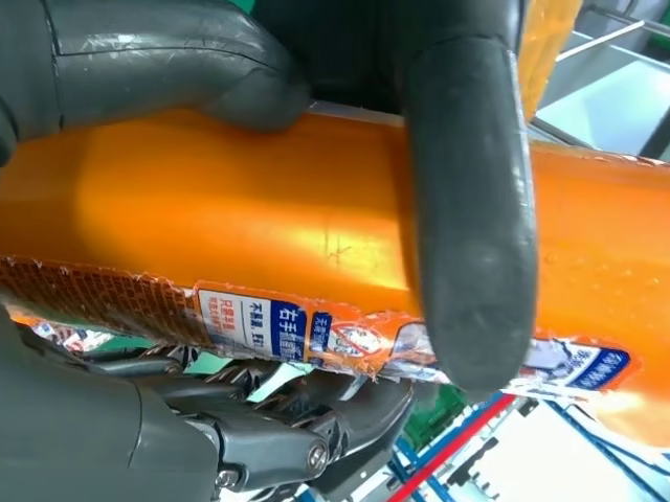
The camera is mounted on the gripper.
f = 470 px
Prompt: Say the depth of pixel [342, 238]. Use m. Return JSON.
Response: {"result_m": 0.084}

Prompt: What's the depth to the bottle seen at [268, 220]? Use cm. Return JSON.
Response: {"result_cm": 8.4}

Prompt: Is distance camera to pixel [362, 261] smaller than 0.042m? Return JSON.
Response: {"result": false}

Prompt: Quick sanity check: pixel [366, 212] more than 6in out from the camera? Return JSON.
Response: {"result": false}

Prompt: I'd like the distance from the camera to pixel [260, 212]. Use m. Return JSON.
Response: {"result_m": 0.084}

